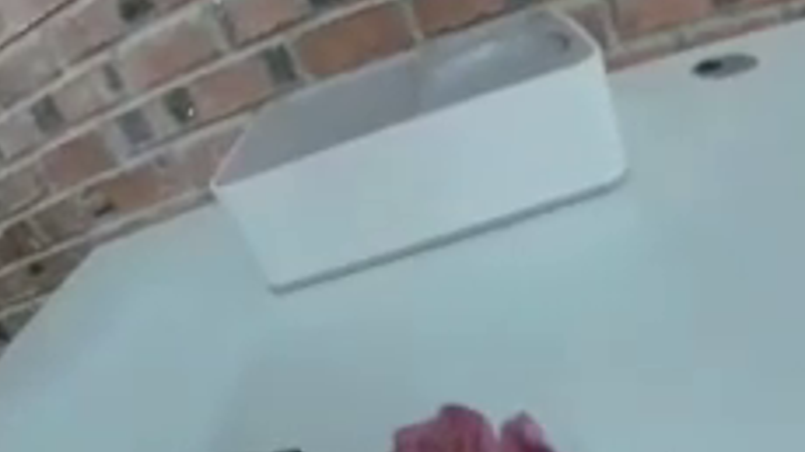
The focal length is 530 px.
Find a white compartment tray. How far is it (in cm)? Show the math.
Location: (418, 155)
Edges: (223, 215), (612, 85)
Span in the image = √((612 − 223)² + (215 − 85)²) = 410 px
Actual span ≈ 25.1 cm
Distance from the camera = focal length × actual span ÷ span in the image = 530 × 25.1 ÷ 410 = 32.4 cm
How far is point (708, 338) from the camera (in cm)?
21.8
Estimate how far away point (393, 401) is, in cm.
24.4
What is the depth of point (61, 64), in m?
0.475
